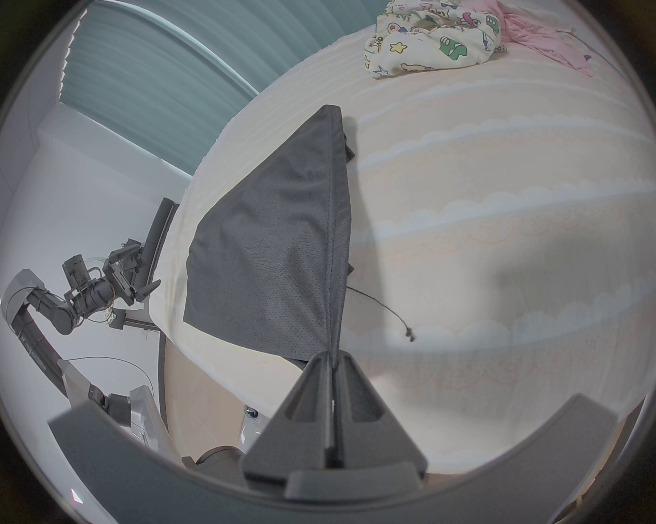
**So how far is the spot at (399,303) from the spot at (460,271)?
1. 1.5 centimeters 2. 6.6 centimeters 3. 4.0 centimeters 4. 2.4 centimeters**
3

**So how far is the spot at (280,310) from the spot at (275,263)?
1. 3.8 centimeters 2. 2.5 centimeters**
1

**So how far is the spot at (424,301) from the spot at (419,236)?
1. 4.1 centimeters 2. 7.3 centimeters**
1

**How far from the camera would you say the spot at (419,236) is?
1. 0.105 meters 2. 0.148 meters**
1

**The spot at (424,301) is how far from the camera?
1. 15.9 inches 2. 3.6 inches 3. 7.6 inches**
2

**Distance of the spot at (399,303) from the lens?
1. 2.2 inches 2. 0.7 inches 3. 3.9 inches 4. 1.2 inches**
3

